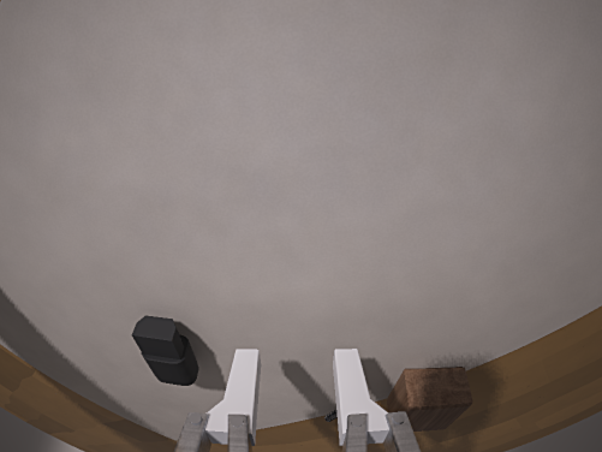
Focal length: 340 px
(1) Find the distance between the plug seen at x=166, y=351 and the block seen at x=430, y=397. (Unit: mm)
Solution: 140 millimetres
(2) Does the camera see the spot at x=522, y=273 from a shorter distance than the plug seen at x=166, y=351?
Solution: yes
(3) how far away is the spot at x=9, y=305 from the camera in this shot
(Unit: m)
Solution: 0.168 metres
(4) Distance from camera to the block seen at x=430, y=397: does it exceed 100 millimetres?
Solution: yes
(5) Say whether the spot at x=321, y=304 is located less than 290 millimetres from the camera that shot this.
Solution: yes
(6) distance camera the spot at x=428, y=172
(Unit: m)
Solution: 0.102 metres
